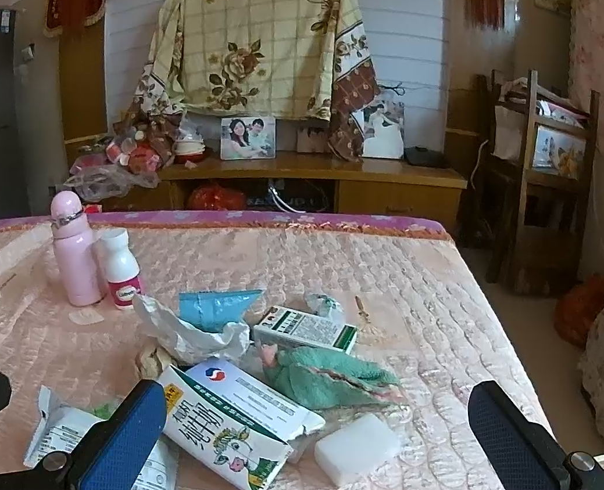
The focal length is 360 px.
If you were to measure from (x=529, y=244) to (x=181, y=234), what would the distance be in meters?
1.241

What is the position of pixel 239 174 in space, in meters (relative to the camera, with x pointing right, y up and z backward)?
(-0.254, 0.291, -1.439)

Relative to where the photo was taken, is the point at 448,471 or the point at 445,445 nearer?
the point at 448,471

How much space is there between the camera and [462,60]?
4.741 ft

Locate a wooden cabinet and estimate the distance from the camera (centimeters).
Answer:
[308,184], 153.2 centimeters

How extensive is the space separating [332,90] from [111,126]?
46.29 inches

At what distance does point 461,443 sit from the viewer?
0.260 meters

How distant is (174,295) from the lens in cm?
48.6

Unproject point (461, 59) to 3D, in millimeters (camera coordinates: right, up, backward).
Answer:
(751, 918, -1446)

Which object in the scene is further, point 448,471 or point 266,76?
point 266,76

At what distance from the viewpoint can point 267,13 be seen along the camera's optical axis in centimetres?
133.2

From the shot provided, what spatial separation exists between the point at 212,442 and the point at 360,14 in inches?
63.62

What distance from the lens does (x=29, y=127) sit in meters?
1.655

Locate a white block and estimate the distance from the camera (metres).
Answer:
(356, 448), 0.236 metres

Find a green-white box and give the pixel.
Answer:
[305, 328]

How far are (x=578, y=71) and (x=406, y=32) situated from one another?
828 millimetres

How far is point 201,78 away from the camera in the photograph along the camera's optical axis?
4.885 ft

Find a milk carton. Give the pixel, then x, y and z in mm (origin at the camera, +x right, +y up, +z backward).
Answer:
[239, 431], at (-46, -131, -228)

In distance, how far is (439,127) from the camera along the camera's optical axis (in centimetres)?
159.4

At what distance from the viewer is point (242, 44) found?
1.403 metres

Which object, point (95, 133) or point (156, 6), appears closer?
point (156, 6)

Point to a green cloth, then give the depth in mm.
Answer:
(332,375), 288 mm

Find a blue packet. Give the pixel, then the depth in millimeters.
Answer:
[218,303], 310 millimeters
